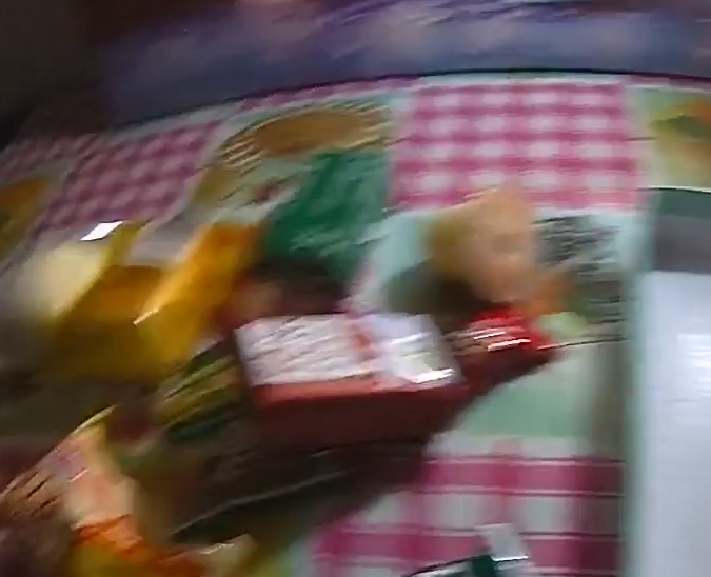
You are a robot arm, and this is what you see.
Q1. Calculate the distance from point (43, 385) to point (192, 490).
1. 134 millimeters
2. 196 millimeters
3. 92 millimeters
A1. 1.

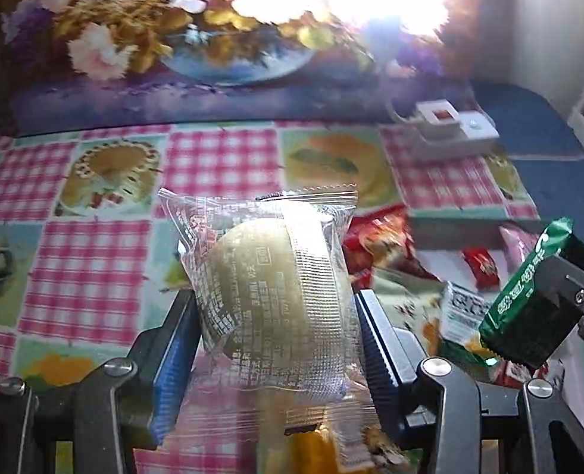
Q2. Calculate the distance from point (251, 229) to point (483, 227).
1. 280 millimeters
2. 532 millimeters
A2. 1.

